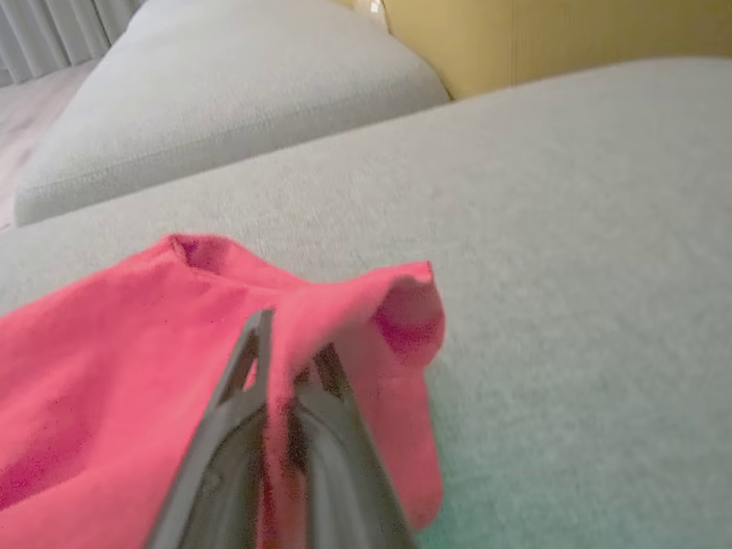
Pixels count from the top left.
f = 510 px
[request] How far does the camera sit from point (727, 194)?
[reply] 9.9 inches
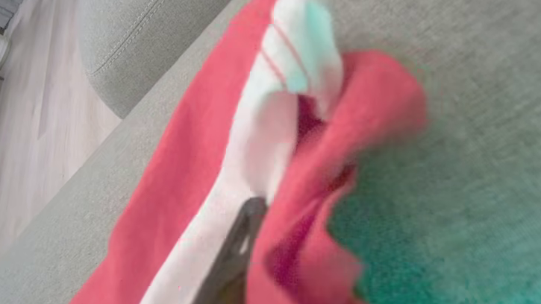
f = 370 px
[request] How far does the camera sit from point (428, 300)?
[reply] 3.0 inches
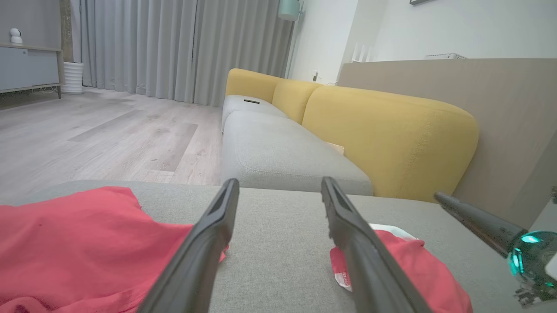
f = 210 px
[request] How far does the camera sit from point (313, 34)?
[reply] 103.0 inches
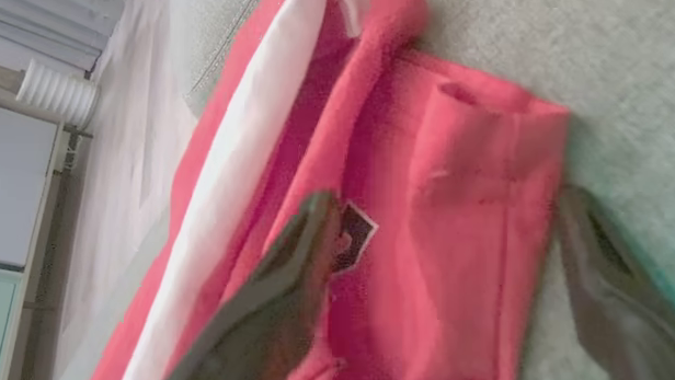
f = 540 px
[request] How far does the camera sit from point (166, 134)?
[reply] 75.7 inches
